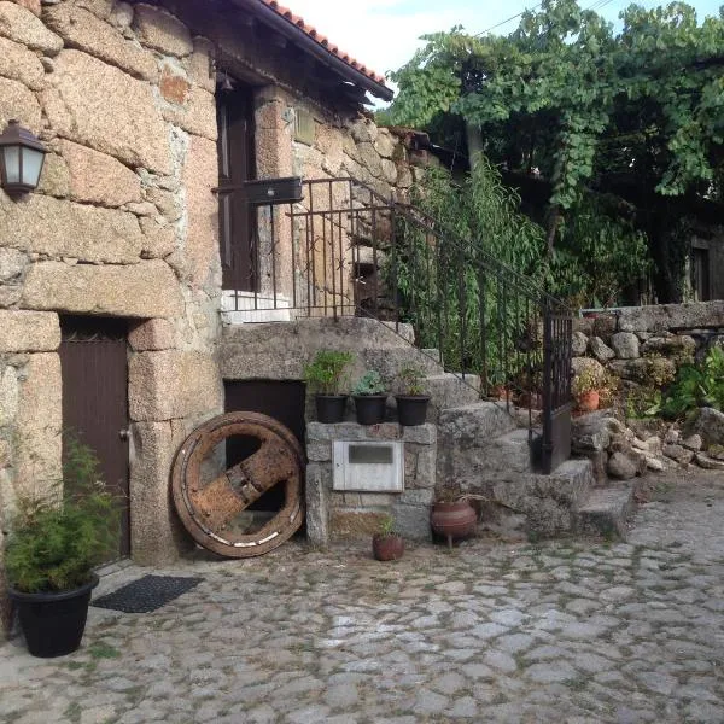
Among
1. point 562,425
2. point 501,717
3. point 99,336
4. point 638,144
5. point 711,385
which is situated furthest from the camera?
point 638,144

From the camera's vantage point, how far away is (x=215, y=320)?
5.29 m

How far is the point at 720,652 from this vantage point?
3207 mm

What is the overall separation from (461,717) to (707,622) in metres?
1.44

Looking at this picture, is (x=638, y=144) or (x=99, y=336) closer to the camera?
(x=99, y=336)

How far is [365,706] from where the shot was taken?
111 inches

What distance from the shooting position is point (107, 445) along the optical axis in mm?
4609

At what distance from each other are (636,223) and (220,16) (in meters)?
5.86

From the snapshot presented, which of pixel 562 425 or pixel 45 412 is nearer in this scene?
pixel 45 412

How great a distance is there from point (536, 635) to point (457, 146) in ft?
21.4

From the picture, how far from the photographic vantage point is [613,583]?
13.3 ft

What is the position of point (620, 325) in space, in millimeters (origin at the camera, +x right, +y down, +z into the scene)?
(2476, -352, 7609)

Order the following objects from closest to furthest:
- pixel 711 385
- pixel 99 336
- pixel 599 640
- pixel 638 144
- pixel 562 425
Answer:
pixel 599 640
pixel 99 336
pixel 562 425
pixel 711 385
pixel 638 144

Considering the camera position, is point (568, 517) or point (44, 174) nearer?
point (44, 174)

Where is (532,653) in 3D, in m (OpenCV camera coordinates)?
(0.69, 1.19, 3.24)

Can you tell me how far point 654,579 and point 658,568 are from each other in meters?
0.19

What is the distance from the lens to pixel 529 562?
14.6 ft

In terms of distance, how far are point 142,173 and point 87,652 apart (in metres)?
2.64

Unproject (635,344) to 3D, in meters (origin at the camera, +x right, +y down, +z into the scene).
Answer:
(2.59, -0.17, 7.53)

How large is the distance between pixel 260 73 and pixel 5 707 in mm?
4427

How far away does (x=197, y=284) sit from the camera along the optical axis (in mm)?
5078

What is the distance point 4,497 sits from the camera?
363cm

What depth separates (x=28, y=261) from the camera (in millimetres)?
3807
